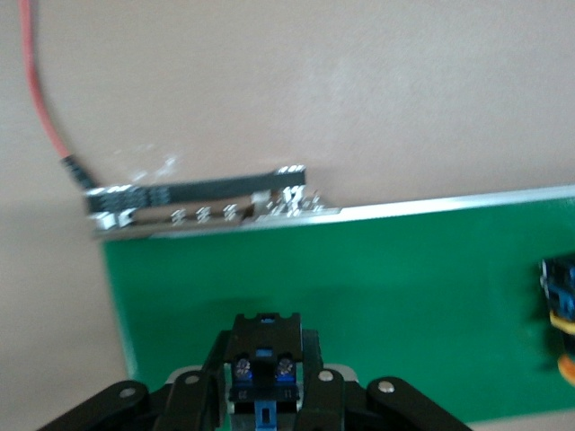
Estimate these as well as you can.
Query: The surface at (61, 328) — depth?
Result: 26.5 centimeters.
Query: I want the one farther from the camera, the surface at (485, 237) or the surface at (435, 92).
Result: The surface at (435, 92).
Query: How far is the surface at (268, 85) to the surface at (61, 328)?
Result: 24.0 centimeters.
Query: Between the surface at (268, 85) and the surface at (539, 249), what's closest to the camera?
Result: The surface at (539, 249).
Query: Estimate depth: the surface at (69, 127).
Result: 23.6 centimeters.
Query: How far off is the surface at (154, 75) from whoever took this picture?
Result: 23.5 centimeters.
